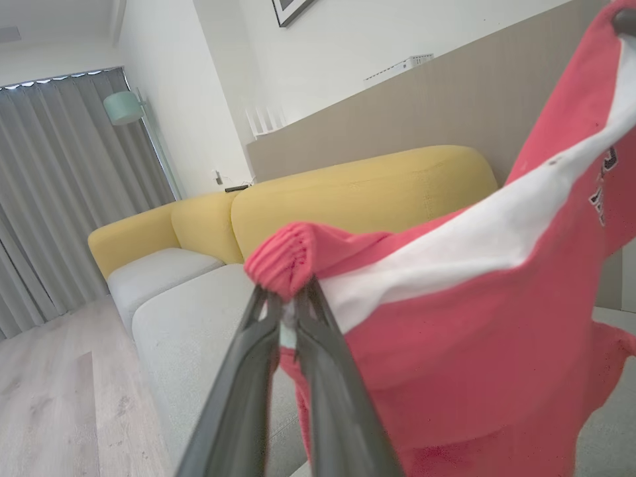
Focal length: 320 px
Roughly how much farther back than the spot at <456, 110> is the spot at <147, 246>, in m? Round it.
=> 1.6 metres
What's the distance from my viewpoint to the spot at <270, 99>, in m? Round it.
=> 1.9 metres
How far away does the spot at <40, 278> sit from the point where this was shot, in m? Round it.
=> 2.7 metres
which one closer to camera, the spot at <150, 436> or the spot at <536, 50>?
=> The spot at <536, 50>
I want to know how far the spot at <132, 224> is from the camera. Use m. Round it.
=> 2.4 metres
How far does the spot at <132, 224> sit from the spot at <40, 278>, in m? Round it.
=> 1.2 metres
